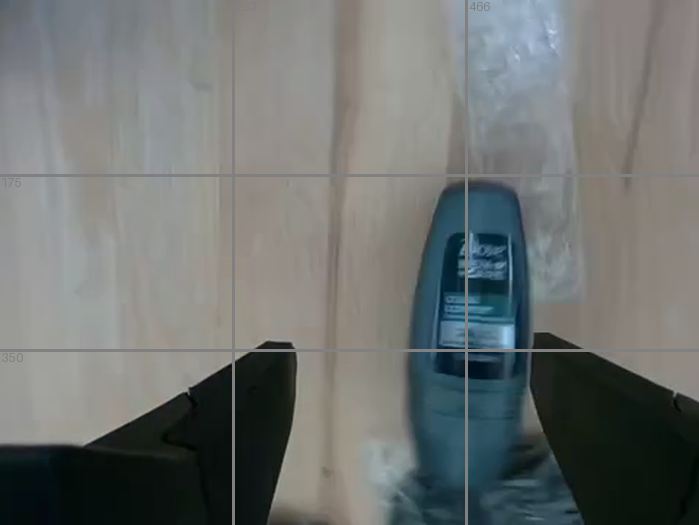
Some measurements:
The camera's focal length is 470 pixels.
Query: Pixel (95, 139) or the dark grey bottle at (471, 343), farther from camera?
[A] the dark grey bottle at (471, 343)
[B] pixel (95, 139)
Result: [B] pixel (95, 139)
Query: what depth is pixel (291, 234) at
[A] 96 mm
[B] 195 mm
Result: [B] 195 mm
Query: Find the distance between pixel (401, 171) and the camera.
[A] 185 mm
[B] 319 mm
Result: [A] 185 mm
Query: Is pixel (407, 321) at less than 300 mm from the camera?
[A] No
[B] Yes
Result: [B] Yes
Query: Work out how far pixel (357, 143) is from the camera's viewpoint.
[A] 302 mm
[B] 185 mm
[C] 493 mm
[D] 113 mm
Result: [B] 185 mm
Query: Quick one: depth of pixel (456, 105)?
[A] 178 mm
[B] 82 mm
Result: [A] 178 mm
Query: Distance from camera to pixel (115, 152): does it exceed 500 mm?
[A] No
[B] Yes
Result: [A] No
